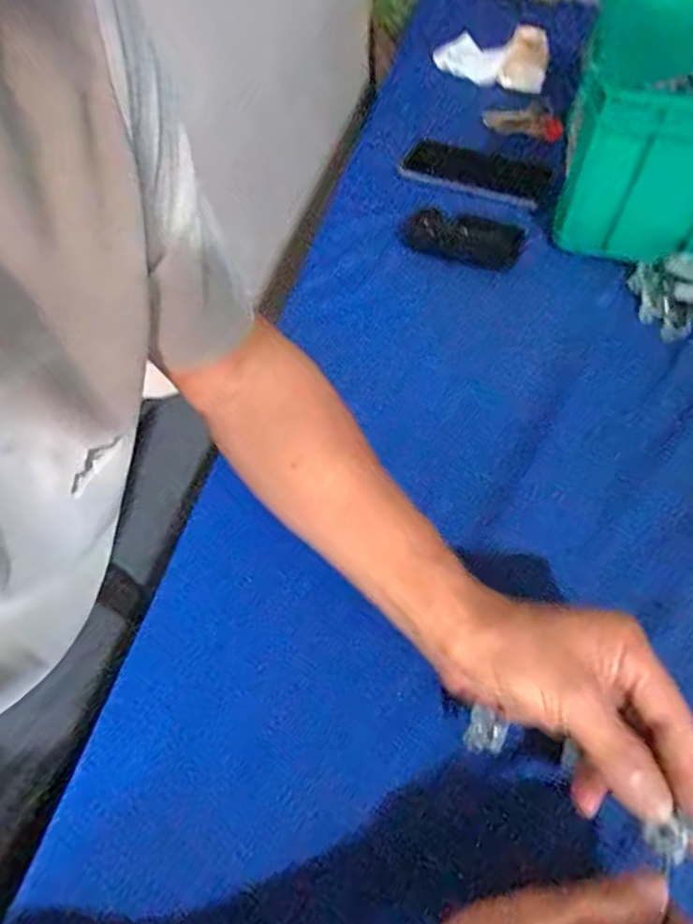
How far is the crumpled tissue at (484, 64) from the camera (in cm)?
75.2
